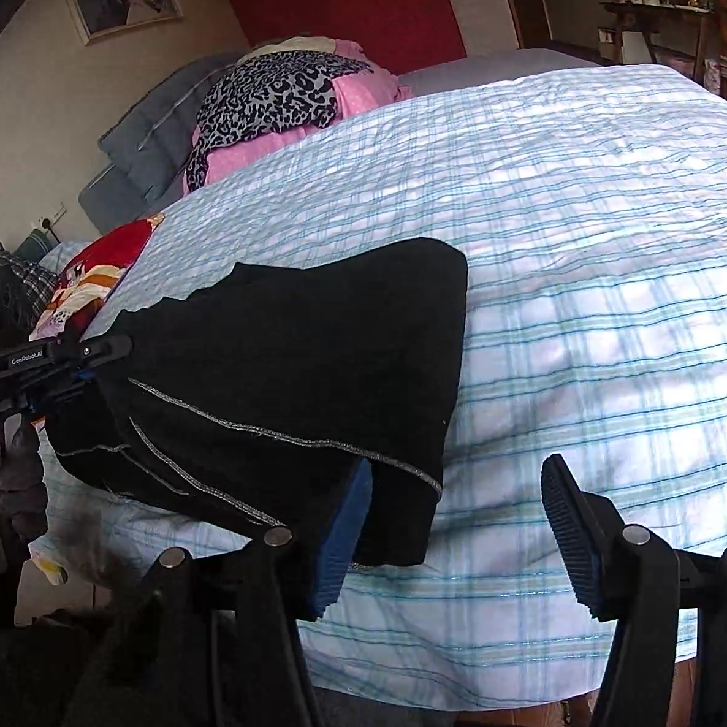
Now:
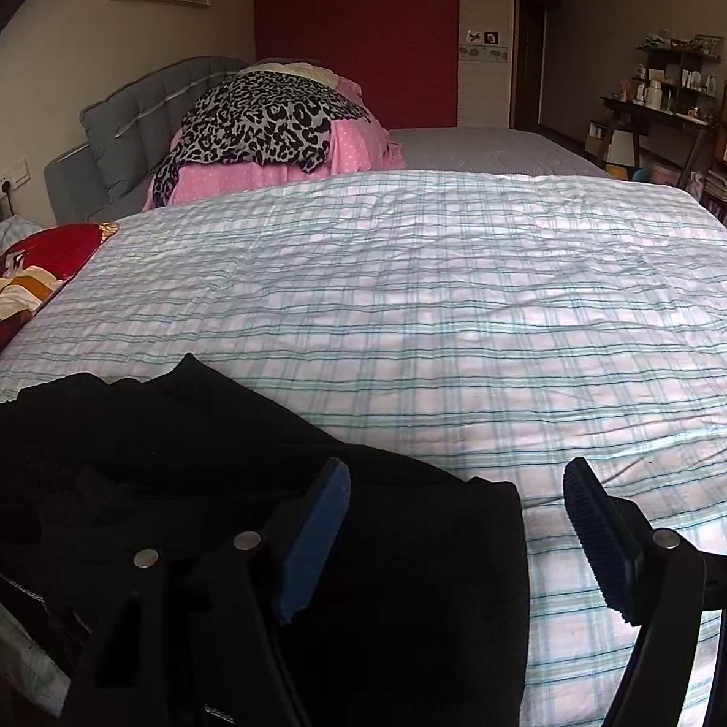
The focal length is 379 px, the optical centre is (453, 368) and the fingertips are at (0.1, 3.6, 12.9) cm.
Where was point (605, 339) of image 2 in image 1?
[558, 179]
